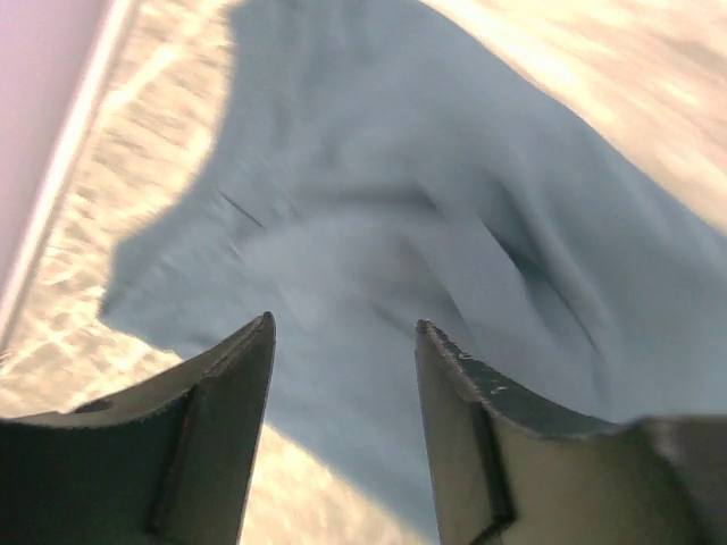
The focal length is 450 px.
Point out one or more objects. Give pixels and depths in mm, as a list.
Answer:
- slate t-shirt (454, 204): 232 mm

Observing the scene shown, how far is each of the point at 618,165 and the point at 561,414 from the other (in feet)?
0.605

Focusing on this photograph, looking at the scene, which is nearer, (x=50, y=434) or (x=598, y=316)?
(x=50, y=434)

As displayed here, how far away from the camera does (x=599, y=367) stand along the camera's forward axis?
0.231m

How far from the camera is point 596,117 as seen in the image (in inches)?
8.30

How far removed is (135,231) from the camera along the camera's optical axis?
0.271m

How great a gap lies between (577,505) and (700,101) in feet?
0.754

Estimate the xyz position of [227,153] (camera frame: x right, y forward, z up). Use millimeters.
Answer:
(-75, 248, 68)

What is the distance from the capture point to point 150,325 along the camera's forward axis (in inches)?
10.39

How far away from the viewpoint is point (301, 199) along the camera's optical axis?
0.240m

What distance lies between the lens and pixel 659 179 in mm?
210

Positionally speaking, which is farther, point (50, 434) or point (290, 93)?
point (290, 93)

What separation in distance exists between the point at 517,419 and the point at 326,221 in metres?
0.189

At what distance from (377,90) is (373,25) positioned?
3.2 centimetres

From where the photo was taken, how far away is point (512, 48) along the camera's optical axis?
21.3 centimetres

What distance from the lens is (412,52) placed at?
0.222 meters

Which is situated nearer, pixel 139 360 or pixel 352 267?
pixel 352 267

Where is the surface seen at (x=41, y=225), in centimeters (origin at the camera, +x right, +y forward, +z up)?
(-20.9, 28.7, 3.3)
